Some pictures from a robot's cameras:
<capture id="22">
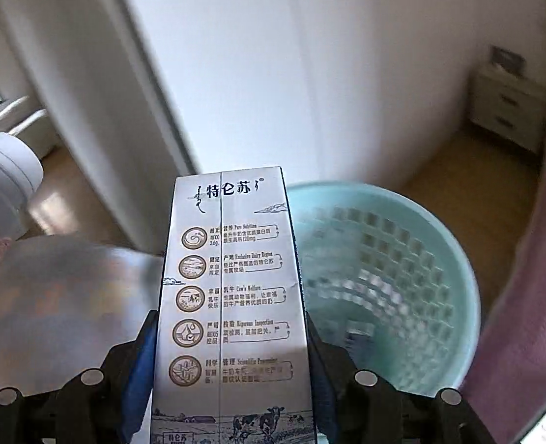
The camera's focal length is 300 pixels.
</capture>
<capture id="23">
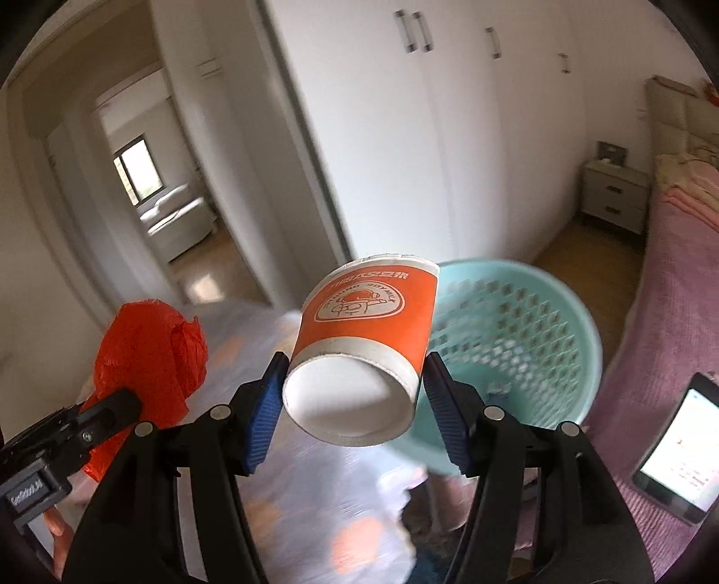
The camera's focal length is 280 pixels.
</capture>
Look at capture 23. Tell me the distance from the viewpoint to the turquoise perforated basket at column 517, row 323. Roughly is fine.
34 centimeters

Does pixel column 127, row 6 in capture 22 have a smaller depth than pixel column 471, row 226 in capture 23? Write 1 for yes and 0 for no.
1

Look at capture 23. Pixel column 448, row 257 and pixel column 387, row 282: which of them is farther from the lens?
pixel column 448, row 257

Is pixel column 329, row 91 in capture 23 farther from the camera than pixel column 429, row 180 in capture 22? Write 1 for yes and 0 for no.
0

